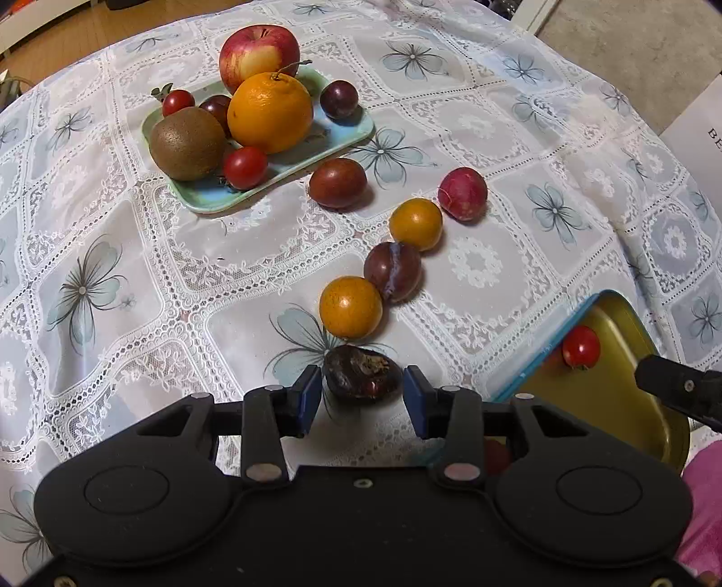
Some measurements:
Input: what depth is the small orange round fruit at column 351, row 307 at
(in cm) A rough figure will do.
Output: ~19 cm
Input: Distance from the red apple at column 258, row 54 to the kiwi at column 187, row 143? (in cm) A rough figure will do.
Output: ~10 cm
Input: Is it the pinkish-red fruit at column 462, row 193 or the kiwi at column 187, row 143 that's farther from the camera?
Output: the pinkish-red fruit
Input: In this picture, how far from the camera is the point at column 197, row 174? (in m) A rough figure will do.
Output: ~0.21 m
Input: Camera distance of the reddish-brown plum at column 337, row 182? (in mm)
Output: ~225 mm
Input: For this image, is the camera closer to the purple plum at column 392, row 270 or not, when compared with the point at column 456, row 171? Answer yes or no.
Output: yes
